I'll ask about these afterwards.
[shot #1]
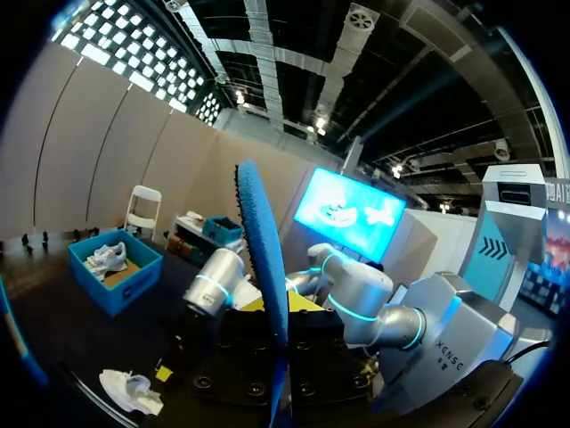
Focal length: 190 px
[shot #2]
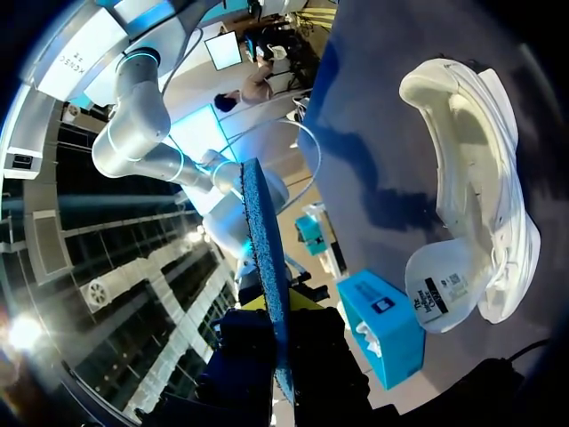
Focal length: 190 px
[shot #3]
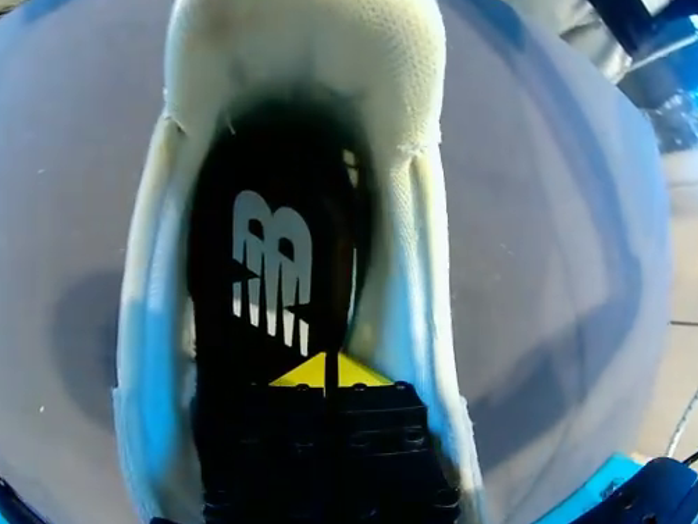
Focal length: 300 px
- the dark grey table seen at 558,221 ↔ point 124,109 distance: 0.31 m.
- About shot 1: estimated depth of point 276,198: 2.35 m.
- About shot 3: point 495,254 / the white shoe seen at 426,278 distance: 0.13 m.
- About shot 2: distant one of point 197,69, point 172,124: Point 197,69.
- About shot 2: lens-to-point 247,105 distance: 1.68 m.
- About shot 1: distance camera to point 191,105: 5.63 m.
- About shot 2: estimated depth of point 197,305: 4.81 m.
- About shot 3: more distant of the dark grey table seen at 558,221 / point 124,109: The dark grey table seen at 558,221.
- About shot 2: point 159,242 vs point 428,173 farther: Point 159,242.
